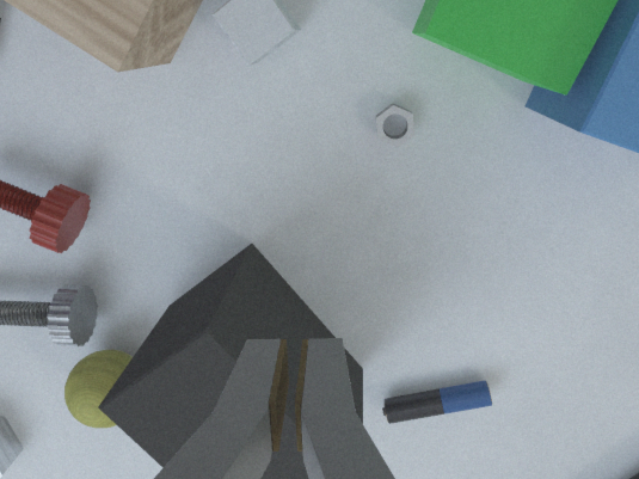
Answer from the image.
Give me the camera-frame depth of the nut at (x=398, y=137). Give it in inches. 7.7 inches
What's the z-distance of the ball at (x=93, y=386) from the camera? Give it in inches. 8.5 inches
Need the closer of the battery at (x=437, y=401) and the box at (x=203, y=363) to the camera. The box
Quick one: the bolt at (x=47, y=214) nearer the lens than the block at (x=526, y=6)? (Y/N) N
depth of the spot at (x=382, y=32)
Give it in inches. 7.4 inches
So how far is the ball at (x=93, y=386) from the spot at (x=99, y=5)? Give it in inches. 5.4 inches
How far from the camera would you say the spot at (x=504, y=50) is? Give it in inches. 5.8 inches
